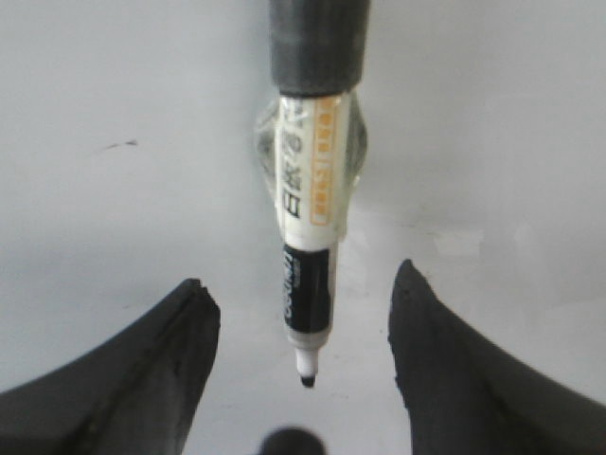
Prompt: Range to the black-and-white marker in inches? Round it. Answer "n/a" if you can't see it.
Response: I'd estimate 5 in.

